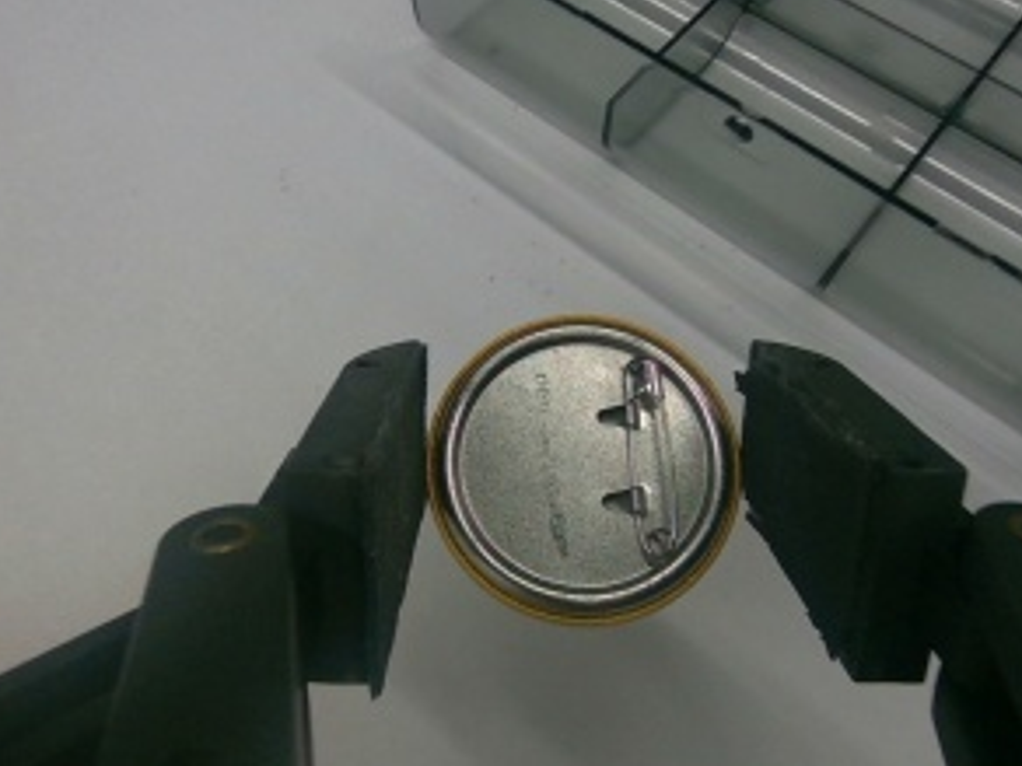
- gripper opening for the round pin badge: 4 centimeters
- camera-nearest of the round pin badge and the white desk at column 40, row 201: The round pin badge
